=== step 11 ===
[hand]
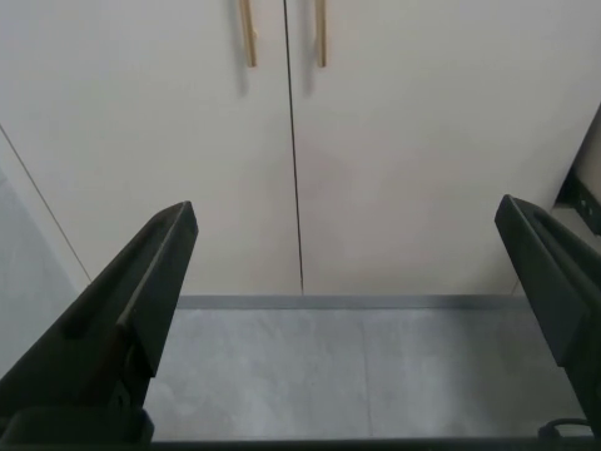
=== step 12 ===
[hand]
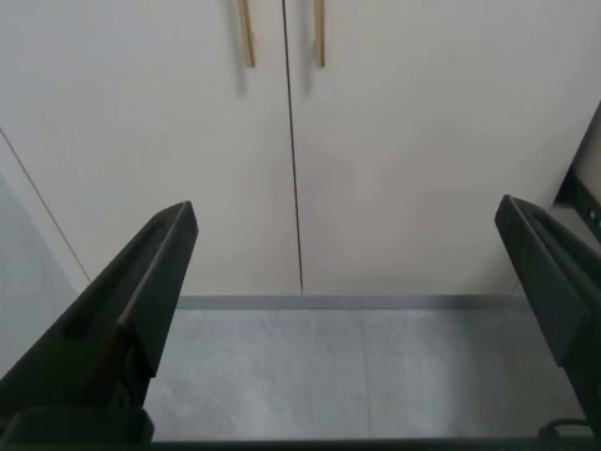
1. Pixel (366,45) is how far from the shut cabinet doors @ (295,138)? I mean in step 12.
6.0 in
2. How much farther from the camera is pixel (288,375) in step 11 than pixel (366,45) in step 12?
11.4 in
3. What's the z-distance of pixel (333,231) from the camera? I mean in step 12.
26.0 in
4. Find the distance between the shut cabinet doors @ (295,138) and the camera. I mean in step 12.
21.8 in
